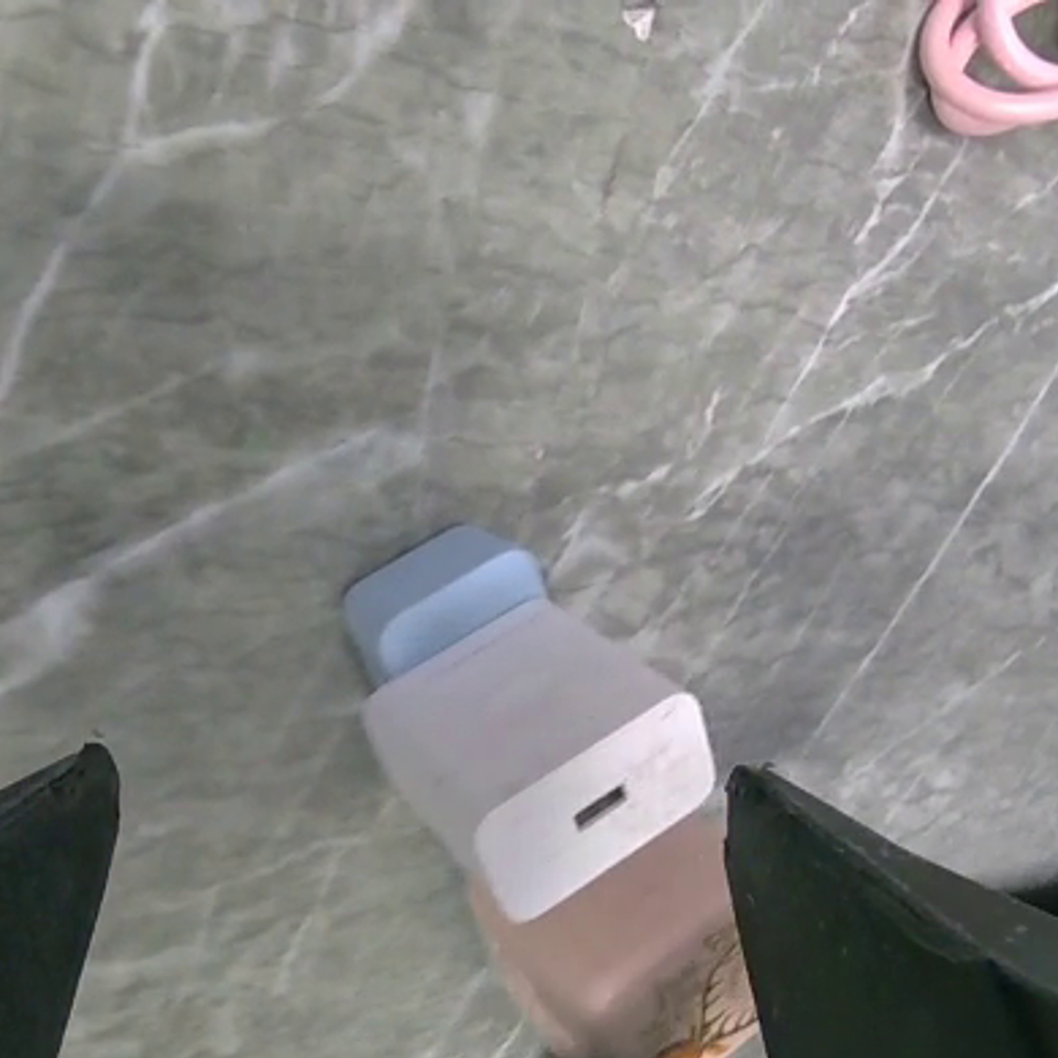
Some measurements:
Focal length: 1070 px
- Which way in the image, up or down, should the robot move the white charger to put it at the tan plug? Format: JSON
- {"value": "down"}
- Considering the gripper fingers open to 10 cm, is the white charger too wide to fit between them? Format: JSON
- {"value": false}
